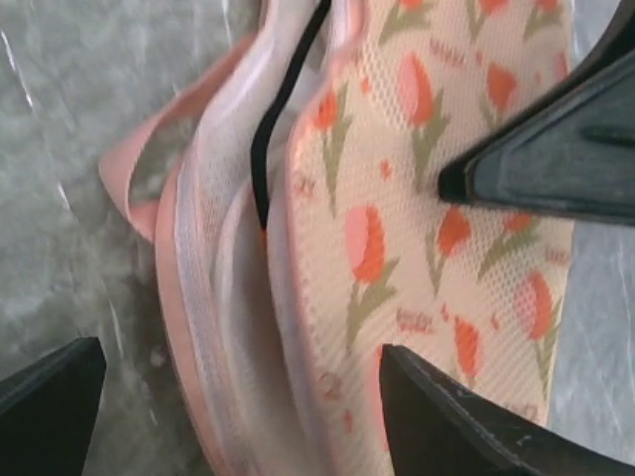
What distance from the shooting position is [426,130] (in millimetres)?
228

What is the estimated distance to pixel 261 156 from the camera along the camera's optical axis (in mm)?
183

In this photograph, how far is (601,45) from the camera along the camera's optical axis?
23.2 cm

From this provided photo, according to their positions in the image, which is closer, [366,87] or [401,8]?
[366,87]

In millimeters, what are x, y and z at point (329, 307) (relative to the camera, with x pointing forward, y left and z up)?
(156, -3, -18)

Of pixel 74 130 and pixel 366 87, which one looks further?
pixel 366 87

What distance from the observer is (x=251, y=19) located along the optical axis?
0.241 meters

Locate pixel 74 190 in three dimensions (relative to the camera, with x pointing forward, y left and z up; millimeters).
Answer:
(174, 72, 14)

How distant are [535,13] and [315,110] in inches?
6.67

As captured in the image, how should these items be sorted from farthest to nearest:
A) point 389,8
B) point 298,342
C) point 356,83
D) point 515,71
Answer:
point 515,71, point 389,8, point 356,83, point 298,342

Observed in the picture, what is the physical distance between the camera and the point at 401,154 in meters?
0.216

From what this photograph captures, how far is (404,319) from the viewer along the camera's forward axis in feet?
0.635

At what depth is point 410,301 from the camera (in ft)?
0.655

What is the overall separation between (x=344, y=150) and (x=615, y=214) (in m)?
0.082

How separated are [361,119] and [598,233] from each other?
0.288 meters

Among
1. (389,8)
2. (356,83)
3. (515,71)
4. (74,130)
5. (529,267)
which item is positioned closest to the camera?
(74,130)

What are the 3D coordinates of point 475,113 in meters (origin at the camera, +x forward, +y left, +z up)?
(0.254, -0.063, 0.050)

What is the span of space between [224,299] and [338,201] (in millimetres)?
47

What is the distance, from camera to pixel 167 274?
14.8cm

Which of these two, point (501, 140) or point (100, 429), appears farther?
point (501, 140)

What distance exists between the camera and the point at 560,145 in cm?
18.6

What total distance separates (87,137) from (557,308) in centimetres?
20.0

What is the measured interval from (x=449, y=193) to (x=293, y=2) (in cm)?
8.8
